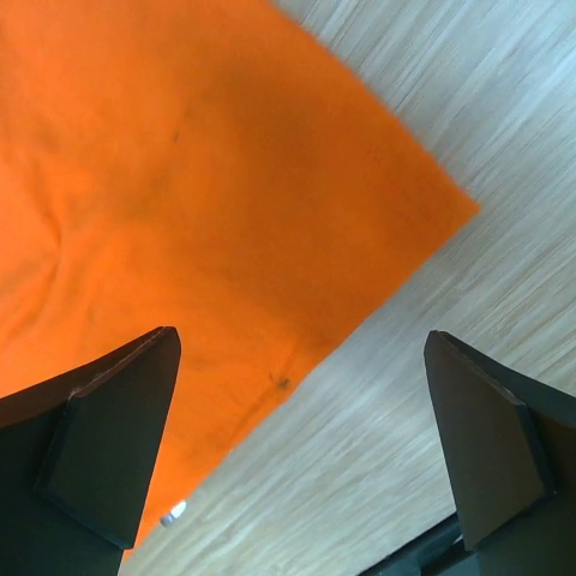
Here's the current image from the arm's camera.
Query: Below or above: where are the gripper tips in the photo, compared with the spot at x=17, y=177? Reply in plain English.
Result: In the photo, the gripper tips are below the spot at x=17, y=177.
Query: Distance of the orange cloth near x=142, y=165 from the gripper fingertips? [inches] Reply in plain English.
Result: The fingertips are 3.6 inches from the orange cloth near x=142, y=165.
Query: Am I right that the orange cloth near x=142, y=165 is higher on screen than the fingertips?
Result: Yes.
